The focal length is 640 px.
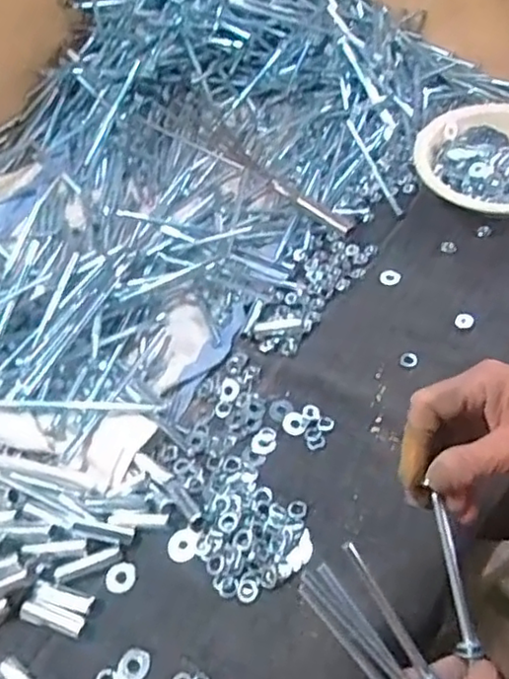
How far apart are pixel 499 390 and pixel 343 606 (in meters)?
0.144

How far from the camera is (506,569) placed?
46.7 centimetres

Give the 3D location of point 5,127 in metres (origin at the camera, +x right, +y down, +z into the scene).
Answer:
(-0.317, -0.272, 0.842)

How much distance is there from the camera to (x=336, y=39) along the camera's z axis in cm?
77.5

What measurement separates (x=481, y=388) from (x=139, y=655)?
0.871 feet

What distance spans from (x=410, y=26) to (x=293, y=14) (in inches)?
6.37

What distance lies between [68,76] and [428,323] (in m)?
0.557

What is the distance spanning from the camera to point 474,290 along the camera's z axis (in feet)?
1.914

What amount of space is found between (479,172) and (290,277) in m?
0.229

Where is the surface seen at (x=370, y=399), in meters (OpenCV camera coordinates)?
(0.093, 0.048, 0.511)

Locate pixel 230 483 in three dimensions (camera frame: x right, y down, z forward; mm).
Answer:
(-16, 103, 471)

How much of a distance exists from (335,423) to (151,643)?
0.195 meters

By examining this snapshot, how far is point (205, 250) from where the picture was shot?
24.94 inches

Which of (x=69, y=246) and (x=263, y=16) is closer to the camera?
(x=69, y=246)

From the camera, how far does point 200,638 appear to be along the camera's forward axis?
0.414m

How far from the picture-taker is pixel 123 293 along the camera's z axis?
1.938ft

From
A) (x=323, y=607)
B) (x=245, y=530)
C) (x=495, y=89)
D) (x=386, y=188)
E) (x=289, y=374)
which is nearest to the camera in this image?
(x=323, y=607)

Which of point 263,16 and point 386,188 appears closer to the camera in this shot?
point 386,188

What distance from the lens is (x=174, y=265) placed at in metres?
0.620

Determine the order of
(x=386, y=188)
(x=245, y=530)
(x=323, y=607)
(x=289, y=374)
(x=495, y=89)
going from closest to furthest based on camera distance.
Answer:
(x=323, y=607) → (x=245, y=530) → (x=289, y=374) → (x=386, y=188) → (x=495, y=89)

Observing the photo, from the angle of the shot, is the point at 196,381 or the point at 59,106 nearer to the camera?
the point at 196,381

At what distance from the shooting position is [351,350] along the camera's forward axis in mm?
550

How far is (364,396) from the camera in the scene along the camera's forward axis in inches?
20.23
